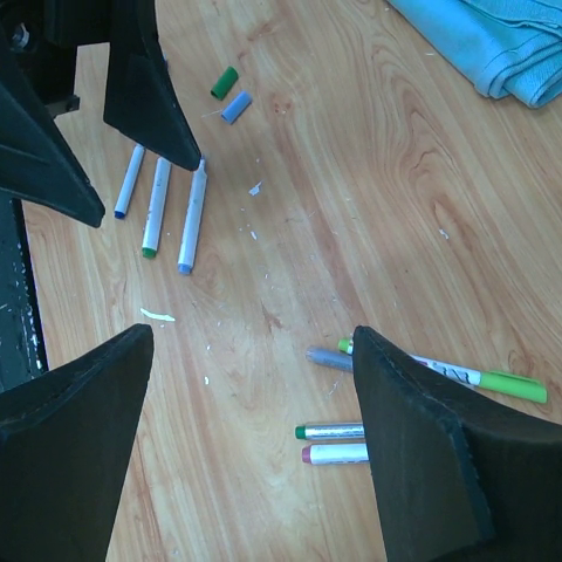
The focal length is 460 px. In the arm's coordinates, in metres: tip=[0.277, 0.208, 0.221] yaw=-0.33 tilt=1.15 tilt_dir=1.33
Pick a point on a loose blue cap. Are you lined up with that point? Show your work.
Loose blue cap: pixel (237, 108)
Spot straight below the gripper: (315, 377)
Error right in the image ≈ -0.065 m
Error up in the image ≈ 0.240 m
Image right, in the arm's axes = (cos(yaw), sin(yaw)) = (cos(-0.33), sin(-0.33)) = (0.946, -0.324)
Image up, in the arm's axes = (-sin(yaw), cos(yaw)) = (0.324, 0.946)
Move = error right × image right + error up × image up = -0.065 × (0.946, -0.324) + 0.240 × (0.324, 0.946) = (0.016, 0.248) m
New position = tip + move = (0.277, 0.208) + (0.016, 0.248) = (0.293, 0.456) m
Distance to move = √(0.016² + 0.248²) = 0.249 m
Lined up (within 0.02 m)? 0.249 ≥ 0.02, so no
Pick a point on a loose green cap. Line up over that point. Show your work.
Loose green cap: pixel (224, 82)
Spot straight below the gripper: (315, 377)
Error right in the image ≈ -0.078 m
Error up in the image ≈ 0.269 m
Image right, in the arm's axes = (cos(yaw), sin(yaw)) = (cos(-0.33), sin(-0.33)) = (0.946, -0.324)
Image up, in the arm's axes = (-sin(yaw), cos(yaw)) = (0.324, 0.946)
Move = error right × image right + error up × image up = -0.078 × (0.946, -0.324) + 0.269 × (0.324, 0.946) = (0.013, 0.280) m
New position = tip + move = (0.277, 0.208) + (0.013, 0.280) = (0.290, 0.488) m
Distance to move = √(0.013² + 0.280²) = 0.280 m
Lined up already (within 0.02 m)? 0.280 ≥ 0.02, so no
